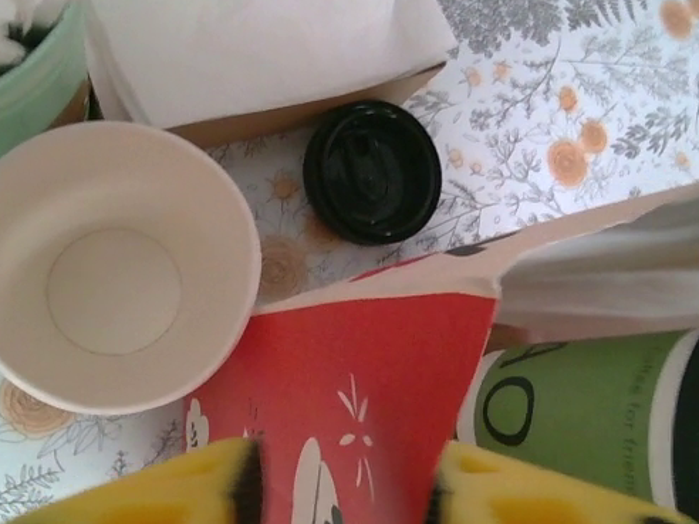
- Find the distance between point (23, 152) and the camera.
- Point (23, 152) appears at a camera distance of 15.8 cm.
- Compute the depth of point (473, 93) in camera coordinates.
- The estimated depth of point (473, 93) from the camera is 42.6 cm.
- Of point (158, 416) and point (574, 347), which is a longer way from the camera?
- In this photo, of point (158, 416) and point (574, 347), the more distant one is point (158, 416).
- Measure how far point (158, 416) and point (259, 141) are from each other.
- From point (158, 416) to point (259, 141) it is 17.8 cm.
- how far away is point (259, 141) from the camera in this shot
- Point (259, 141) sits 35.2 cm from the camera.
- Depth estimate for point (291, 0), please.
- The z-distance from the camera to point (291, 0) is 32.6 cm.
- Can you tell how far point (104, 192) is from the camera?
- Measured from the camera, point (104, 192) is 21.5 cm away.
